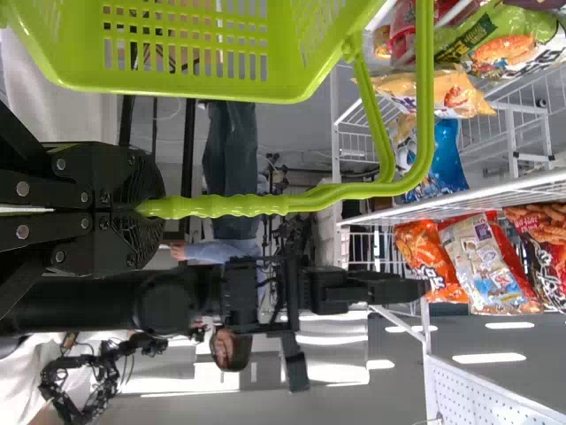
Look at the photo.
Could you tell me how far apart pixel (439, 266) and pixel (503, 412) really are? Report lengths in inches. ~11.9 inches
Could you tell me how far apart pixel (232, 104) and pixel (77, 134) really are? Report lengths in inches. ~42.3 inches
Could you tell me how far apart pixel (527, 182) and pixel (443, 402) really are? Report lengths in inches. ~26.9 inches
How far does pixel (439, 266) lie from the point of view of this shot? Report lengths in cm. ~79.3 centimeters
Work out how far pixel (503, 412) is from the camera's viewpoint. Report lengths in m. ~0.680 meters
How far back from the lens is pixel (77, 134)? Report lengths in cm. ~104.1 centimeters
